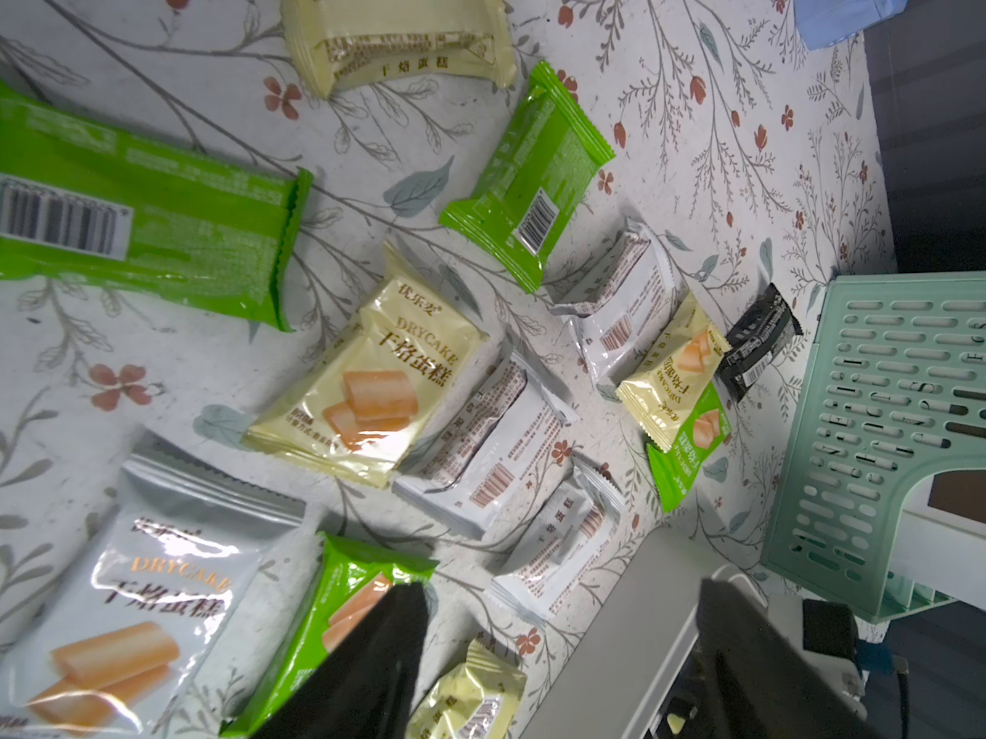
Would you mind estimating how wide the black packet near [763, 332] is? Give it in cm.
3.6 cm.

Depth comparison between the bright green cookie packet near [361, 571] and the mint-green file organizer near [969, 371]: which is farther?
The mint-green file organizer.

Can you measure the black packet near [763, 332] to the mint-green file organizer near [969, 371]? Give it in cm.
15.2 cm.

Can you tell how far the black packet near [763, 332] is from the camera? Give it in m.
0.302 m.

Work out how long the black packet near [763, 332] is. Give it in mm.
74 mm.

